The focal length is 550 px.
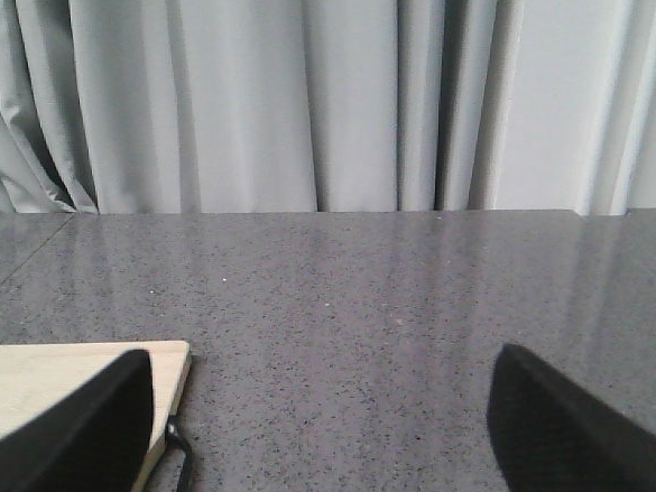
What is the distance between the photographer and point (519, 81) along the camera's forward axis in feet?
2.228

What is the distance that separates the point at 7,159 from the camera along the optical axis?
699 mm

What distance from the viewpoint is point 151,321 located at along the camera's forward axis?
1.632ft

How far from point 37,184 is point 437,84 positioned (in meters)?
0.524

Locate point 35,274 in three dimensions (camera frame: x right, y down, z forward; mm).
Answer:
(-306, 29, 581)

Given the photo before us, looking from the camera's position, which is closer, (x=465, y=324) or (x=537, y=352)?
(x=537, y=352)

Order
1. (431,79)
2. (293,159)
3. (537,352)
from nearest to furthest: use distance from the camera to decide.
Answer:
(537,352) < (431,79) < (293,159)

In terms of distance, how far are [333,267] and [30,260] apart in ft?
1.088

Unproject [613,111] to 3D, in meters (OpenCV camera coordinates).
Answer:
(0.354, -0.167, 0.681)

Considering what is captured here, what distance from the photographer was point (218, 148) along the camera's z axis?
731 mm

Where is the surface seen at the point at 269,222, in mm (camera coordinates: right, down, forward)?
(-76, -31, 712)

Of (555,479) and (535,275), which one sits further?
(535,275)

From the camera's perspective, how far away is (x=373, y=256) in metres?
0.622

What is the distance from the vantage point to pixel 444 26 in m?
0.665

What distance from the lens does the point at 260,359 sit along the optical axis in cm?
44.7

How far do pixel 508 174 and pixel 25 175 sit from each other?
24.76 inches

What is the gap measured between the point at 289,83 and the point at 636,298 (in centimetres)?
44.9

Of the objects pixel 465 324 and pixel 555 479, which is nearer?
pixel 555 479

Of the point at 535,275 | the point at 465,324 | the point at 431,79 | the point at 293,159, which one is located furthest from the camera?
the point at 293,159

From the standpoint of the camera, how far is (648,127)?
0.702 metres

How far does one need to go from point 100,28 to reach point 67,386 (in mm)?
440

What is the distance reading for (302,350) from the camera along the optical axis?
457mm

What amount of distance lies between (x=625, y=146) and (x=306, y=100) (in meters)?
0.409
